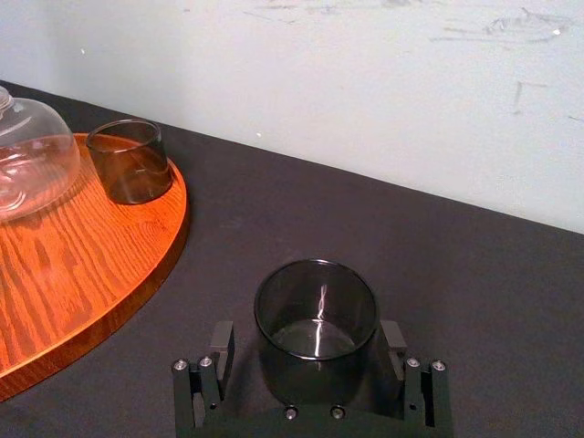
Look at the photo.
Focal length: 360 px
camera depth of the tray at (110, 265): 28.5 cm
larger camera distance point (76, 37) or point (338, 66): point (76, 37)
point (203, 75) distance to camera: 43.5 cm
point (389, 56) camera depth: 32.5 cm
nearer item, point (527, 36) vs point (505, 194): point (527, 36)
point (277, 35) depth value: 36.3 cm
